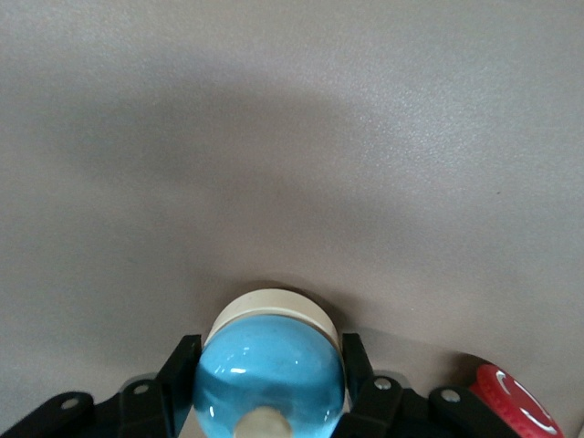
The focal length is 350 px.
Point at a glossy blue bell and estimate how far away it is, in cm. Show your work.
Position in the image: (269, 370)
Edges: (198, 363), (343, 363)
Size in the image = 343 - 198 = 145 px
True size ≈ 5.5 cm
Distance from the camera = focal length * true size / size in the image = 350 * 5.5 / 145 = 13.3 cm
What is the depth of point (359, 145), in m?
0.14
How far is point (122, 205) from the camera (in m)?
0.15
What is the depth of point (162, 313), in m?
0.16
